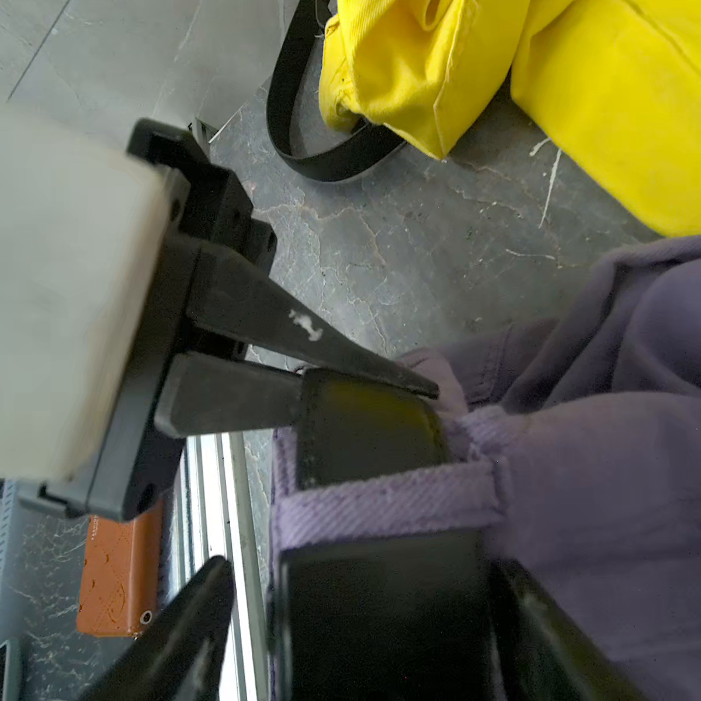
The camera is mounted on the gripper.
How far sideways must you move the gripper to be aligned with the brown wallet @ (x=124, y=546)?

left 22.2 cm

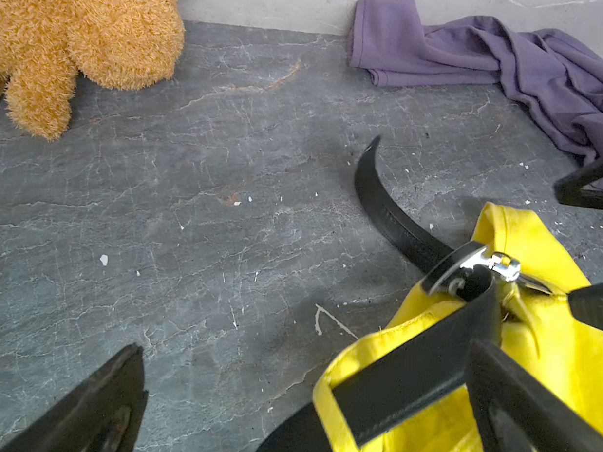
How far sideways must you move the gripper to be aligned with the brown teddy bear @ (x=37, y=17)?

left 25.3 cm

